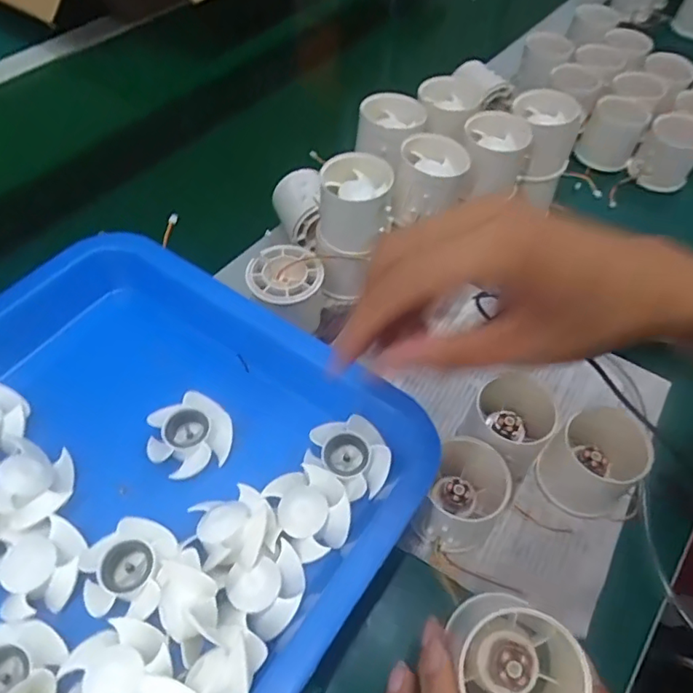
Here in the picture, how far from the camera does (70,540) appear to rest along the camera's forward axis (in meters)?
0.260

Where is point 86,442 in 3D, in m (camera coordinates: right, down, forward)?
(-0.155, 0.057, 0.326)

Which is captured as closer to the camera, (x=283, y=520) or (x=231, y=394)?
(x=283, y=520)

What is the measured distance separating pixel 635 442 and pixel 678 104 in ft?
1.272

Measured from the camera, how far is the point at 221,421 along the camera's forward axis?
29.5cm

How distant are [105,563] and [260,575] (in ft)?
0.230

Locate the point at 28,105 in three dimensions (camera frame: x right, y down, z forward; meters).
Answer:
(-0.417, -0.317, 0.715)

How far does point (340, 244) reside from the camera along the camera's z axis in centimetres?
39.8

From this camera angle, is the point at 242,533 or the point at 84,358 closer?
the point at 242,533

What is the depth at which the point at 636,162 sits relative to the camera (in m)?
0.556

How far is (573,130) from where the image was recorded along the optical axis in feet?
1.410

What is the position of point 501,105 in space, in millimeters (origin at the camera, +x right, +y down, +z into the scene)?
(163, -252, 572)

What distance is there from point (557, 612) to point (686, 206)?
448mm

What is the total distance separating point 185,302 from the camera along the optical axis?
34.0 centimetres

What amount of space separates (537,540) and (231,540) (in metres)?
0.198

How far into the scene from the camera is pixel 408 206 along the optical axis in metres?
0.402

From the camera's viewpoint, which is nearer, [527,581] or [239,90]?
[527,581]

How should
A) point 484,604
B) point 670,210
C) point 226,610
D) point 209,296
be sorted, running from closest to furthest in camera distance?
point 226,610, point 484,604, point 209,296, point 670,210

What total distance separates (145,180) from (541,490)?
29.34 inches

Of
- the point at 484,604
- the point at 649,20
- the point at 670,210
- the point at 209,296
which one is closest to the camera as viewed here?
the point at 484,604

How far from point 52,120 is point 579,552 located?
801 millimetres

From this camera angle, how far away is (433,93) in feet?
1.493

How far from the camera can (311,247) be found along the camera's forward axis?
1.509 feet
